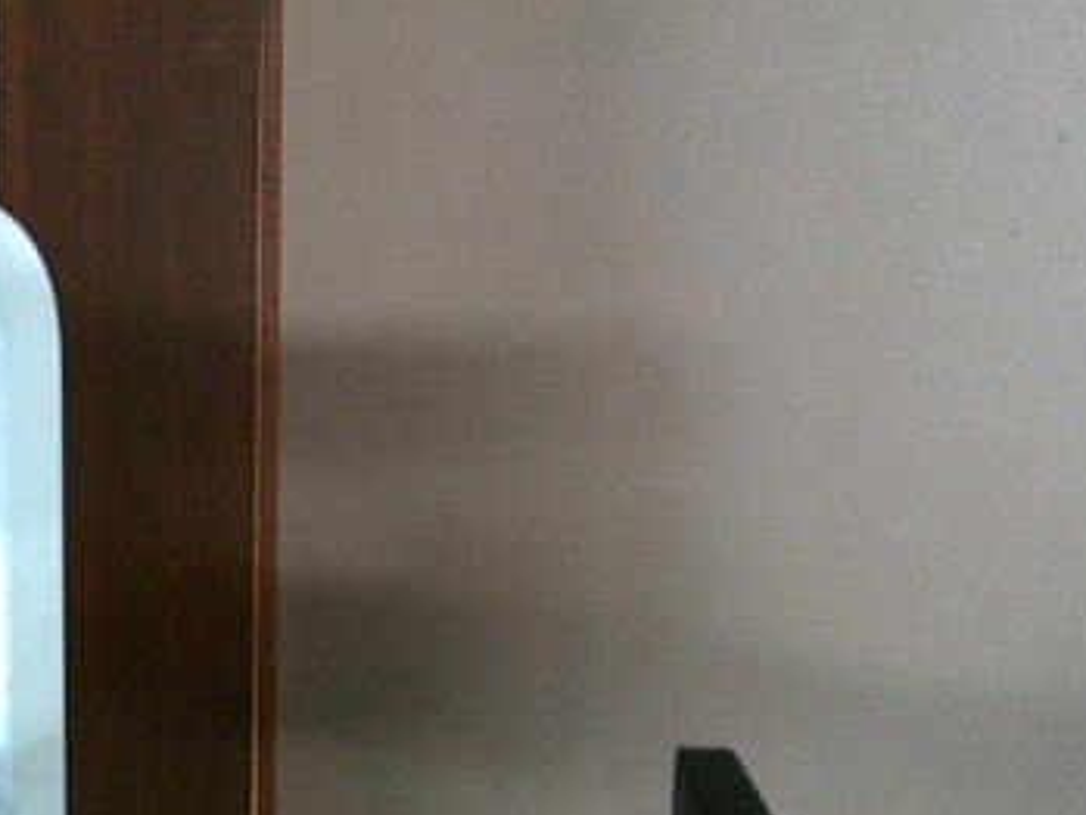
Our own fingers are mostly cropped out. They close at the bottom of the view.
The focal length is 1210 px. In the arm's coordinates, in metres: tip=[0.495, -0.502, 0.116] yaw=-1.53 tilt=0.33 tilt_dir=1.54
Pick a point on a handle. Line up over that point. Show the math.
Handle: at (10, 592)
Where the gripper would land: (525, 583)
Error right in the picture ≈ -0.026 m
Error up in the picture ≈ 0.037 m
Picture right, in the arm's axes = (cos(yaw), sin(yaw)) = (cos(-1.53), sin(-1.53)) = (0.041, -0.999)
Picture up, in the arm's axes = (-sin(yaw), cos(yaw)) = (0.999, 0.041)
Move = error right × picture right + error up × picture up = -0.026 × (0.041, -0.999) + 0.037 × (0.999, 0.041) = (0.036, 0.027) m
Goal = tip + move = (0.495, -0.502) + (0.036, 0.027) = (0.531, -0.475) m
Length of the move = √(0.036² + 0.027²) = 0.045 m
Lined up before the move (within 0.02 m)? 0.045 ≥ 0.02, so no
